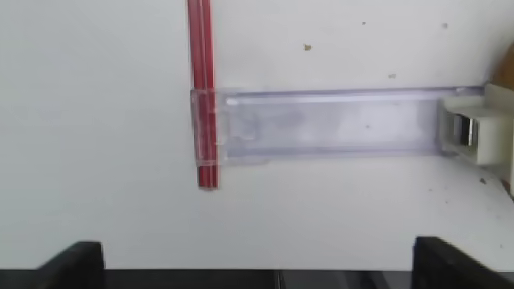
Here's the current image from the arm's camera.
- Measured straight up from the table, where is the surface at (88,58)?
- 0.0 centimetres
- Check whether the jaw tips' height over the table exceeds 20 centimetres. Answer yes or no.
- no
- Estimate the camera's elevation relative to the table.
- 24.5 centimetres
